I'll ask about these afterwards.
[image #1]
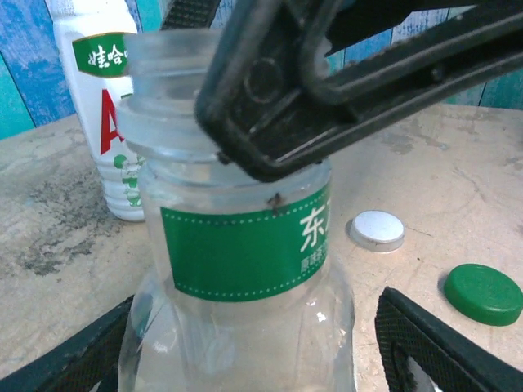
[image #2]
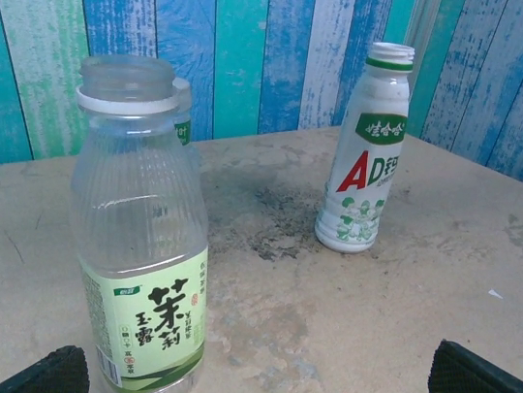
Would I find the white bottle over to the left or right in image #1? left
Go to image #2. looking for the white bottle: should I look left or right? right
